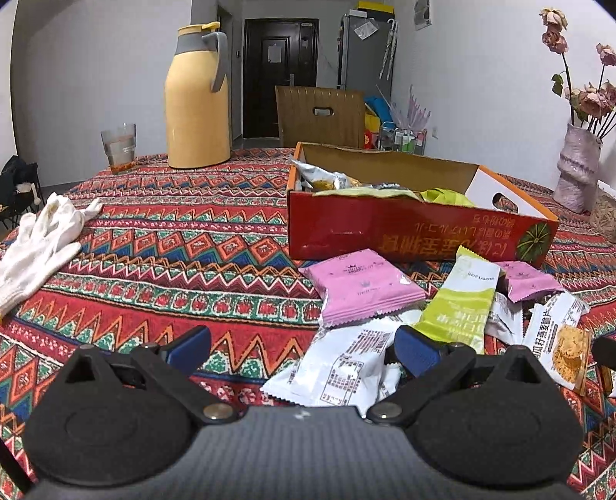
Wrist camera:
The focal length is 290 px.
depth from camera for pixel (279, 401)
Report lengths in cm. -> I'd say 15.4 centimetres.
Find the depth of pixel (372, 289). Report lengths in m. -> Its depth is about 0.196 metres.
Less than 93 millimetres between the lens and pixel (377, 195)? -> no
